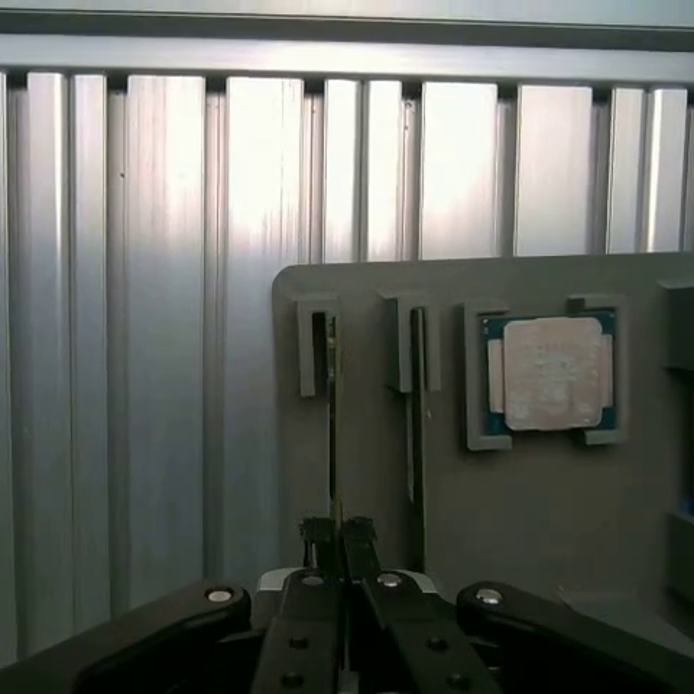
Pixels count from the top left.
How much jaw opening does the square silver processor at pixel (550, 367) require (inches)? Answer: 1.9in
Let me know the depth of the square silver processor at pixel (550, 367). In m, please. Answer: 0.218m
